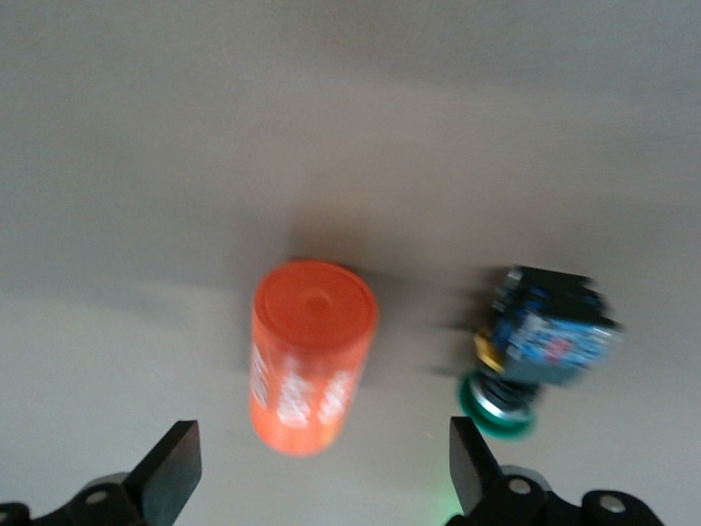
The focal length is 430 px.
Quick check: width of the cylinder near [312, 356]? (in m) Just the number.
0.044
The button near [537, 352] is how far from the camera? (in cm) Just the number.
16.3
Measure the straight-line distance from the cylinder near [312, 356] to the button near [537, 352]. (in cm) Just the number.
8.7
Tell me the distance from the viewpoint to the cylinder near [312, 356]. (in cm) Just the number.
14.6
